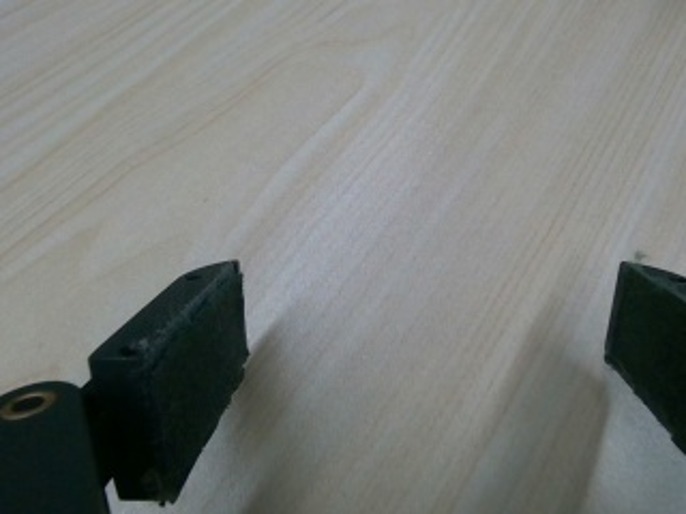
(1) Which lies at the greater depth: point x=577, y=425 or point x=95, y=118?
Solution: point x=95, y=118
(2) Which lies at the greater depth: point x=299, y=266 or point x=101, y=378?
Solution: point x=299, y=266
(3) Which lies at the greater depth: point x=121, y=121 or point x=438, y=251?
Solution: point x=121, y=121
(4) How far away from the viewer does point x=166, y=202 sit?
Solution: 0.131 metres
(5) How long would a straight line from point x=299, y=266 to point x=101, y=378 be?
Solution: 0.061 metres
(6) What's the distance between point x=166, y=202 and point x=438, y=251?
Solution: 0.075 metres
